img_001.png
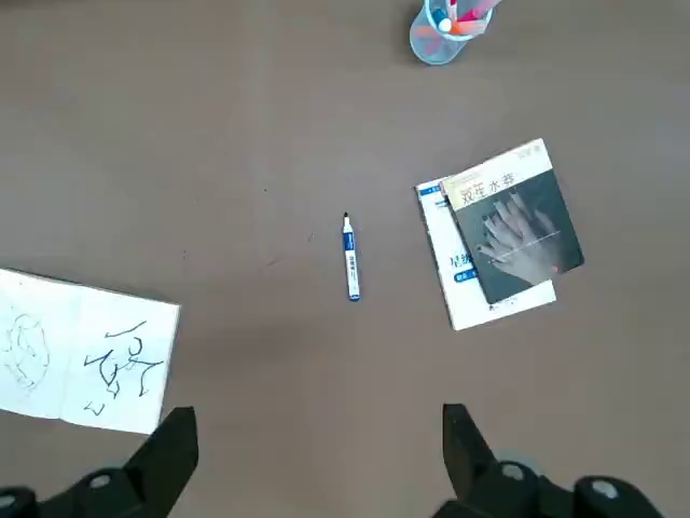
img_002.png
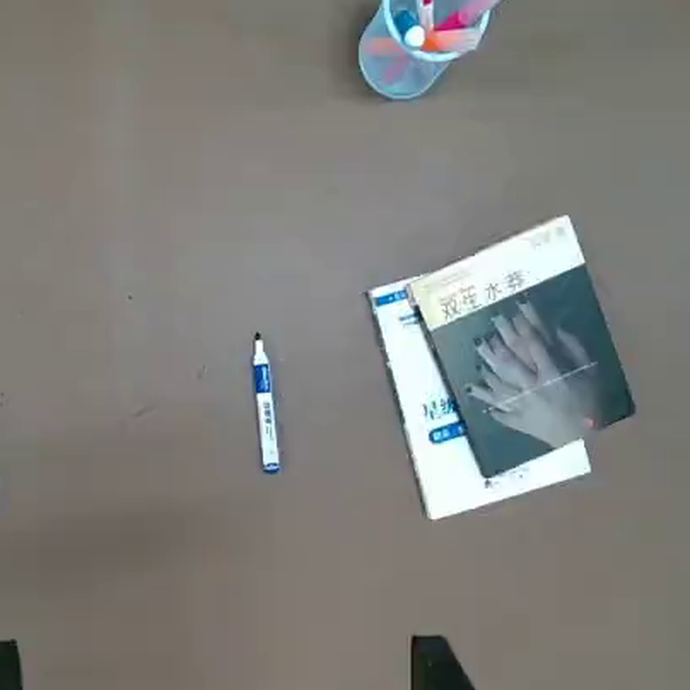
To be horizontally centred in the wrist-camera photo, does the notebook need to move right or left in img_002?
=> left
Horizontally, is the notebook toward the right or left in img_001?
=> right
